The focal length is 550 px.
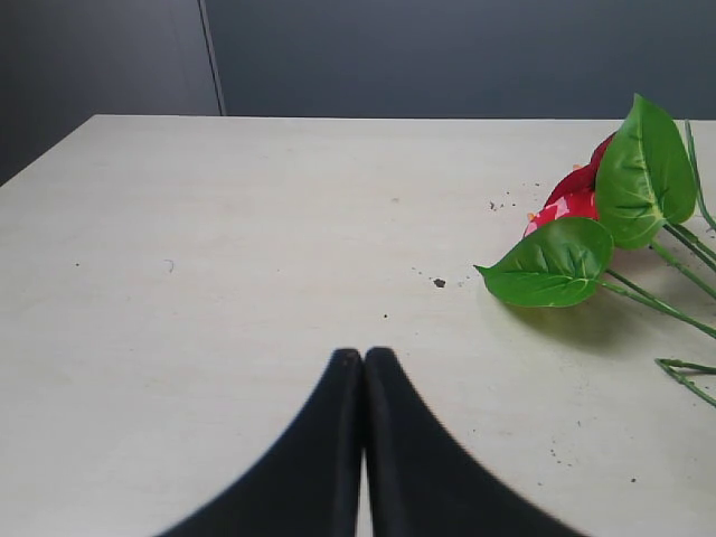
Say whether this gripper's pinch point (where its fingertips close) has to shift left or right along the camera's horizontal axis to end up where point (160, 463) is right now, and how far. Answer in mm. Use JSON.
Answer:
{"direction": "left", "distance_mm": 104}

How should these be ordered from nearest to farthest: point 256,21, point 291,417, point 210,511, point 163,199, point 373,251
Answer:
point 210,511 < point 291,417 < point 373,251 < point 163,199 < point 256,21

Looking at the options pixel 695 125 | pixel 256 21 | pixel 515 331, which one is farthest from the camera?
pixel 256 21

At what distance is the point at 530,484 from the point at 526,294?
116 mm

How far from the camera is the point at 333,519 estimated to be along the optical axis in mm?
60

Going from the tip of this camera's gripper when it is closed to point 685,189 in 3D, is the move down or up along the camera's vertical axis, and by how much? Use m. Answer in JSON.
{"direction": "up", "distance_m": 0.062}

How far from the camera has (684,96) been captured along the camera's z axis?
0.80 m

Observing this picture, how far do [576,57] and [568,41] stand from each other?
0.03 meters

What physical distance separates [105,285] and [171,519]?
20.5cm

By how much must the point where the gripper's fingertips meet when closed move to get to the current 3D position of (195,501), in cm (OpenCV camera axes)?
(-8.1, 9.5, 15.3)

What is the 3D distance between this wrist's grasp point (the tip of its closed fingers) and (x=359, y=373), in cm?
1.9

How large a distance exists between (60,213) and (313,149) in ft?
0.83

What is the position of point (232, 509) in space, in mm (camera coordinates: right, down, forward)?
(-14, 30, 63)

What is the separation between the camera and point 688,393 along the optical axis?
32.0cm

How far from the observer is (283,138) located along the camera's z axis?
2.070 ft

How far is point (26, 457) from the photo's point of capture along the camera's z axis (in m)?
0.30

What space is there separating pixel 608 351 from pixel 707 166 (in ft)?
0.99

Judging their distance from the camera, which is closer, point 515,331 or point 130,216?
point 515,331

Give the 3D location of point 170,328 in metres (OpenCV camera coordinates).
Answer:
(-0.125, 0.057, 0.374)

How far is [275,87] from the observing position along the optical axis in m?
0.87

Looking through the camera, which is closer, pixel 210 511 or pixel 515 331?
pixel 210 511

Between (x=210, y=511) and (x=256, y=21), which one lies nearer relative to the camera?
(x=210, y=511)

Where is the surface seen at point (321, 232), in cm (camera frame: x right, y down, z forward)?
(-2.9, -1.0, 46.8)

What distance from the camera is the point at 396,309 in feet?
1.26

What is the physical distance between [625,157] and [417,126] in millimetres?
320

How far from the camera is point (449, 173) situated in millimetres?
546

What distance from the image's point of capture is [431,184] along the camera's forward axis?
1.746 ft
